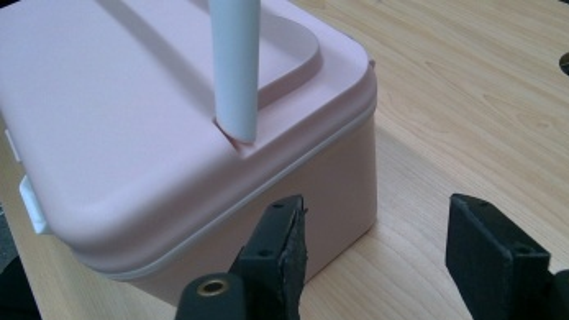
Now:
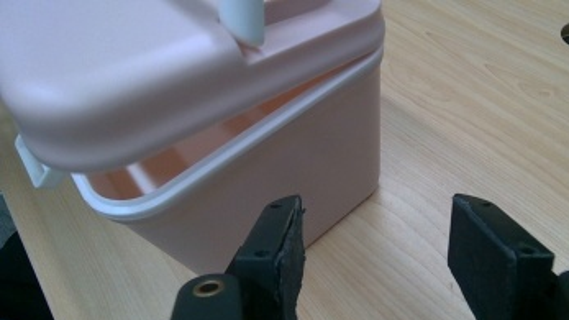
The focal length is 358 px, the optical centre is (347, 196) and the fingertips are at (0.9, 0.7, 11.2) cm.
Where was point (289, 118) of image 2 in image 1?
[283, 174]
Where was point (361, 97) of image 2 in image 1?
[355, 145]
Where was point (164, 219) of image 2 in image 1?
[166, 273]
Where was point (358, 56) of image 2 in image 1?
[349, 119]
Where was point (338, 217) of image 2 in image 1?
[336, 253]
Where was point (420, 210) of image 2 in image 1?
[417, 245]
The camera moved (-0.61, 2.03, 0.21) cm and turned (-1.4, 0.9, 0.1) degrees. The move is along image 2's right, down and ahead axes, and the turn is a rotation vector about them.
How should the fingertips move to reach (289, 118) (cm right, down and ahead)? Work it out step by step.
Match in image 1: (283, 174)
Lens distortion: small
Without the rotation = (283, 174) rotated by (1.4, -0.9, -0.1) degrees = (277, 165)
Disparity in y = 165 - 118 = 47 px
Pixels from centre = 165 - 196 = -31 px
Depth = (focal length · move down - pixels from centre · move ahead) / disparity = (358 · 2.03 - (-31) · 0.21) / 47 = (726.74 - (-6.51)) / 47 = 733.25 / 47 = 15.6 cm
Right of the camera = (x - centre x) · depth / focal length = (289 - 347) · 15.6 / 358 = -2.5 cm
Down from the camera = (y - centre y) · depth / focal length = (118 - 196) · 15.6 / 358 = -3.4 cm
Offset = (right, down, depth) - fingertips = (-2.5, -3.4, 15.6) - (0.9, 0.7, 11.2) = (-3.4, -4.1, 4.4) cm
Is that point where the fingertips would close? no
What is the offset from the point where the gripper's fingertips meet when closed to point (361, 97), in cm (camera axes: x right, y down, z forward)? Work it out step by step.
Match in image 1: (355, 145)
Lens distortion: small
Without the rotation = (355, 145) rotated by (1.4, -0.9, -0.1) degrees = (349, 136)
Disparity in y = 136 - 97 = 39 px
Pixels from centre = 136 - 196 = -60 px
Depth = (focal length · move down - pixels from centre · move ahead) / disparity = (358 · 2.03 - (-60) · 0.21) / 39 = (726.74 - (-12.6)) / 39 = 739.34 / 39 = 19.0 cm
Right of the camera = (x - centre x) · depth / focal length = (361 - 347) · 19.0 / 358 = 0.7 cm
Down from the camera = (y - centre y) · depth / focal length = (97 - 196) · 19.0 / 358 = -5.3 cm
Offset = (right, down, depth) - fingertips = (0.7, -5.3, 19.0) - (0.9, 0.7, 11.2) = (-0.2, -6.0, 7.8) cm
Is that point where the fingertips would close? no
